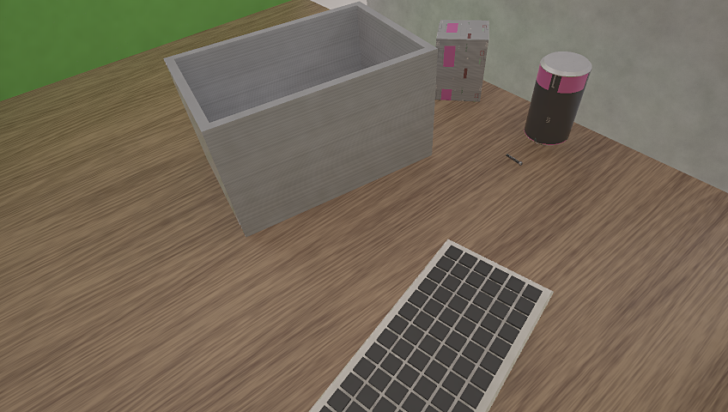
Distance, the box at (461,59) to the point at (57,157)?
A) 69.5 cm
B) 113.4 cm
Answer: A) 69.5 cm
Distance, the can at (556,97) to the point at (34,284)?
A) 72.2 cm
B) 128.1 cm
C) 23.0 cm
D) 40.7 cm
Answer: A) 72.2 cm
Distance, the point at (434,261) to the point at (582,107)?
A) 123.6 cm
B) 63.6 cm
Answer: B) 63.6 cm
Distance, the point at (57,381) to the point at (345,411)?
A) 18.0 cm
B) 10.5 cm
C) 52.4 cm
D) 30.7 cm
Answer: D) 30.7 cm
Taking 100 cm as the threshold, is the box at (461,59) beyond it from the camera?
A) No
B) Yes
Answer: A) No
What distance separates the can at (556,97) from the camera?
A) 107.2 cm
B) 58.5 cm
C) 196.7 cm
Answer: B) 58.5 cm
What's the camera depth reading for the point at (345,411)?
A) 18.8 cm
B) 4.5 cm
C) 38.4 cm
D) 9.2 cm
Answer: C) 38.4 cm
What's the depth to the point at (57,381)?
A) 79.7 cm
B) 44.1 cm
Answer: B) 44.1 cm
